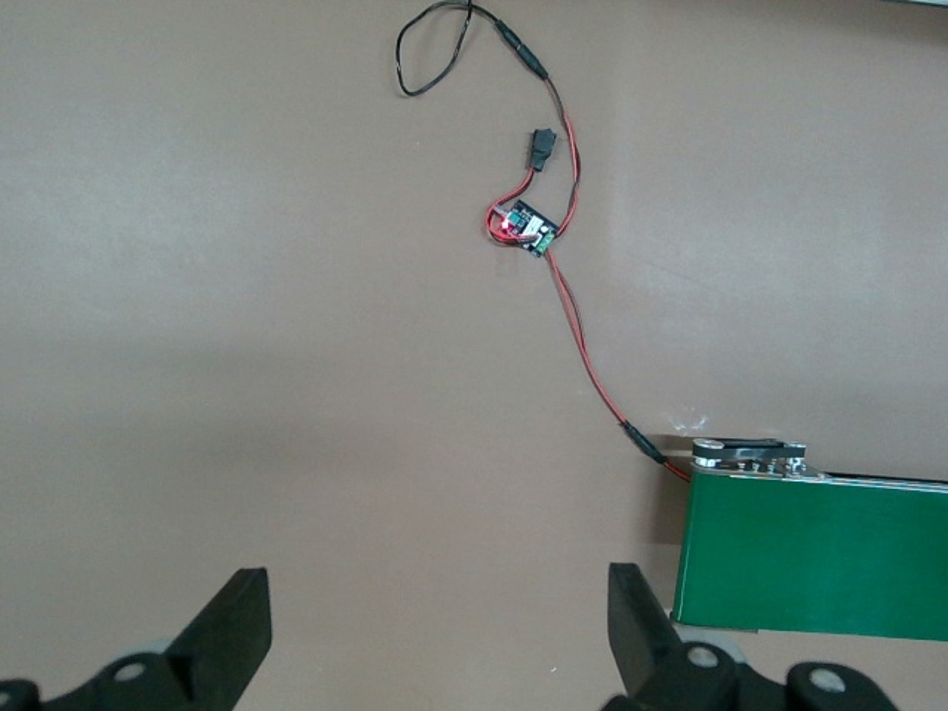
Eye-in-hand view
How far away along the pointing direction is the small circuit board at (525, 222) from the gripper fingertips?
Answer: 40.1 centimetres.
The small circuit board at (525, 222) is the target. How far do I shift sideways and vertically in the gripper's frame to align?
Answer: 5.4 centimetres to the right, then 16.1 centimetres up.
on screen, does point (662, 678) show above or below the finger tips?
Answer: Below.
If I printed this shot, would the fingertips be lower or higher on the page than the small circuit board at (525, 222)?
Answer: Lower.
